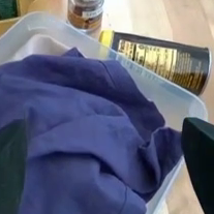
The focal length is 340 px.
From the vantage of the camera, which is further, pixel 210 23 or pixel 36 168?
pixel 210 23

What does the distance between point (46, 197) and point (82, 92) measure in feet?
0.297

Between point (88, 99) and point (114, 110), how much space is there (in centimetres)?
2.2

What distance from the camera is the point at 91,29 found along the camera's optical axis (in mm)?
390

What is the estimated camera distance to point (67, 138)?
22.8 cm

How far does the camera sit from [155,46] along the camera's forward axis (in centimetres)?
32.9

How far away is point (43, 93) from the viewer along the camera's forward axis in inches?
10.10

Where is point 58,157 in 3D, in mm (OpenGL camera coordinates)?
(-32, -33, -221)

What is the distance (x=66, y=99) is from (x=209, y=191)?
0.176m

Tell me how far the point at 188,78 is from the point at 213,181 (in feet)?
0.801

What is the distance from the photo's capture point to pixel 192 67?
0.325 metres

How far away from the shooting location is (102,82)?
0.275 meters

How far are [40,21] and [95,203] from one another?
18.5 centimetres

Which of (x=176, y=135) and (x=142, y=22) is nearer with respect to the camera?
(x=176, y=135)

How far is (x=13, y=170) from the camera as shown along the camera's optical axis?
8.7cm

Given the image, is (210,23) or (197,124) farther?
(210,23)

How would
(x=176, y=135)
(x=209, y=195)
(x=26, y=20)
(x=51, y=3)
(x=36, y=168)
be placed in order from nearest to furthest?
(x=209, y=195), (x=36, y=168), (x=176, y=135), (x=26, y=20), (x=51, y=3)

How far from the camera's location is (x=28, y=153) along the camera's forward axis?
216 millimetres

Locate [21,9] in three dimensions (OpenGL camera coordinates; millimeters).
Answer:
(-104, 118, -391)

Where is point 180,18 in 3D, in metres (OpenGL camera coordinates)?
(0.090, 0.111, -0.420)

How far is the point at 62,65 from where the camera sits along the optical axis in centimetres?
27.2

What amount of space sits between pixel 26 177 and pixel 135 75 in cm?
13.2

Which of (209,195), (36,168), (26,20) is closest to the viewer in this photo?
(209,195)
